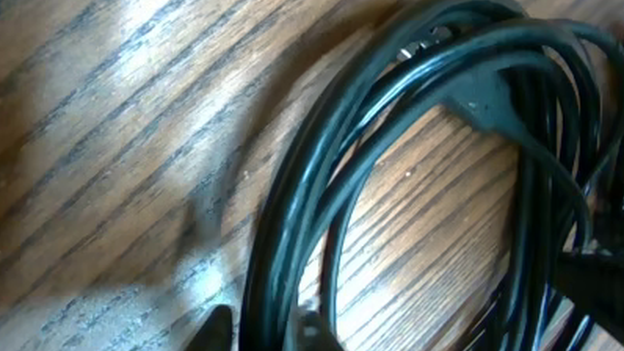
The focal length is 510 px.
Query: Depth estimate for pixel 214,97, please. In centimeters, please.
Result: Its depth is about 9.5 centimeters.
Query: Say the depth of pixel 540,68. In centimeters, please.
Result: I'd estimate 13.3 centimeters.
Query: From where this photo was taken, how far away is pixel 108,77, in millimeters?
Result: Its depth is about 83 millimeters.
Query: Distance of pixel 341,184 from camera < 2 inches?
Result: No.
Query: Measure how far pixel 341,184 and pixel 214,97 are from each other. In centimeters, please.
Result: They're about 3.3 centimeters apart.
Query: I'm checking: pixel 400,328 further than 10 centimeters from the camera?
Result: Yes.
